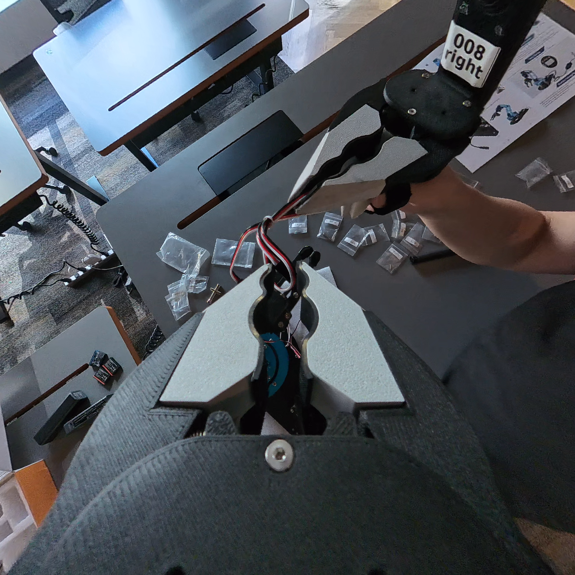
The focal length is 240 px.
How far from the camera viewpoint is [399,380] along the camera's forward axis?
0.07 m

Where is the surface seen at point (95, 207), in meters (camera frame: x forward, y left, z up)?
(1.799, 1.433, 0.597)

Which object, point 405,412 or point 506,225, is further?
point 506,225

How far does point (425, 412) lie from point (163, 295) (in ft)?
1.86

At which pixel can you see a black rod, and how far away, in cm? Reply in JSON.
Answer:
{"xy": [432, 256], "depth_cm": 49.2}

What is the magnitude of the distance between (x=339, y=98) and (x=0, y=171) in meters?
1.52

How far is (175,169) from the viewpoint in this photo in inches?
23.27

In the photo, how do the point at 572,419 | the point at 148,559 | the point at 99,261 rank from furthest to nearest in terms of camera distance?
1. the point at 99,261
2. the point at 572,419
3. the point at 148,559

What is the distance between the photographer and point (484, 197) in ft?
0.89

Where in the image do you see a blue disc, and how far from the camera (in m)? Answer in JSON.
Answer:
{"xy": [275, 361], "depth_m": 0.412}

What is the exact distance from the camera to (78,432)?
32.89 inches

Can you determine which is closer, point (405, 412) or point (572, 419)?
point (405, 412)

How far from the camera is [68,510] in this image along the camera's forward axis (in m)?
0.05

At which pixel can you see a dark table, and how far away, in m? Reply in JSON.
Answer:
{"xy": [404, 311], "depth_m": 0.486}

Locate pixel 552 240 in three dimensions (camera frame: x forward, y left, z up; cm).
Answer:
(30.6, -33.6, 5.9)

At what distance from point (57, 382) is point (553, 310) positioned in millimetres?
1348

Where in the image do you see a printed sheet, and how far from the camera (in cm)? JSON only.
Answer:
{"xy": [529, 78], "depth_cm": 54.9}

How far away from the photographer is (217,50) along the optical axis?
114.5cm

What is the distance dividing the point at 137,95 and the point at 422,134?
1480 mm

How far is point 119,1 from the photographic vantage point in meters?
1.26

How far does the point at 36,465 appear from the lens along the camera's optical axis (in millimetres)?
800

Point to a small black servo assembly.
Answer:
[273,306]
